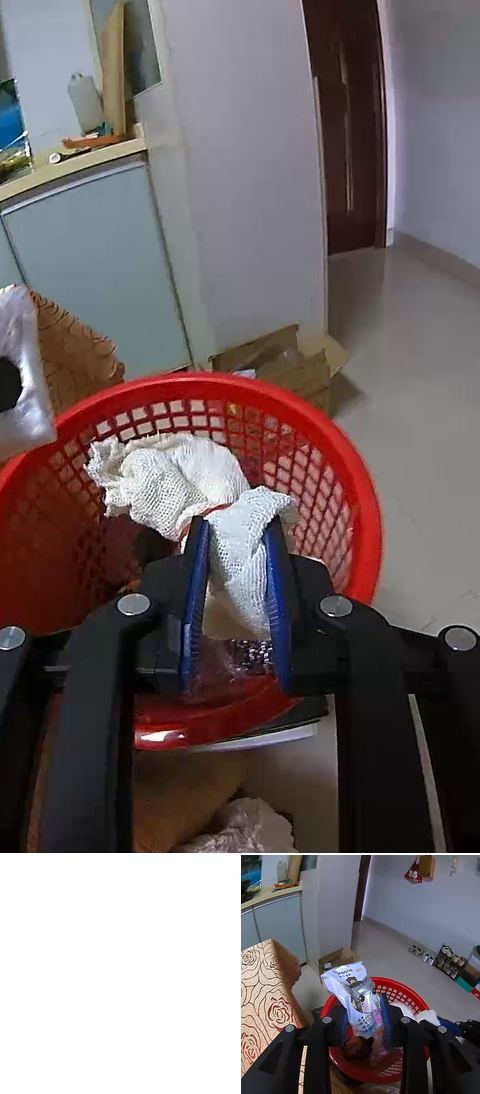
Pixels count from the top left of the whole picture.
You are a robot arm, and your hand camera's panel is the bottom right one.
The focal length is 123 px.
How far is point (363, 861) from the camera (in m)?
1.432
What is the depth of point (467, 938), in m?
1.181
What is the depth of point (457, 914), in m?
1.146
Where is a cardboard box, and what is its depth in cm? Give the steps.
Position in the image: (335, 958)
Edges: (318, 966), (355, 952)
Apparent size = √((355 − 318)² + (966 − 952)²) = 40 px
Actual size ≈ 32.9 cm
Distance from the camera = focal length × actual size ÷ apparent size = 123 × 32.9 ÷ 40 = 101.2 cm
